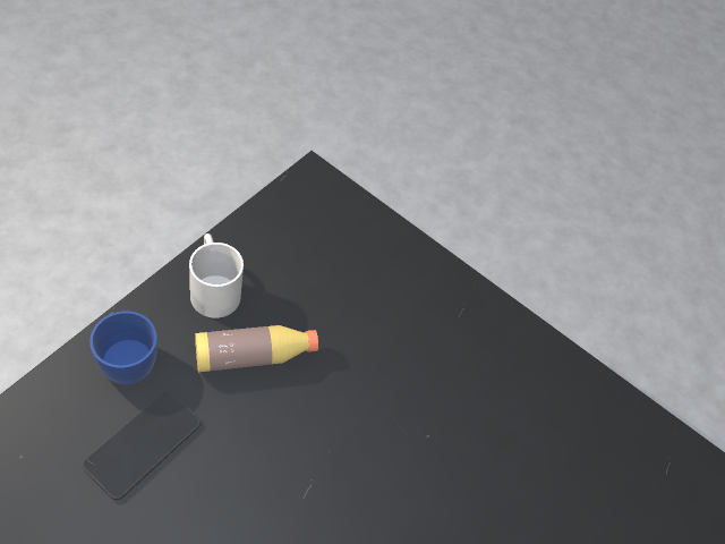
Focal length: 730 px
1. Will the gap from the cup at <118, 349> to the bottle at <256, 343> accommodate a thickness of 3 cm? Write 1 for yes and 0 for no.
1
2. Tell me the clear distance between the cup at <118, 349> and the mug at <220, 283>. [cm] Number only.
8
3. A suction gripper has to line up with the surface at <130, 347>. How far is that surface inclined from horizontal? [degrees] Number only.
0
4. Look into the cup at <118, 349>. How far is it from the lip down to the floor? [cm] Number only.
6
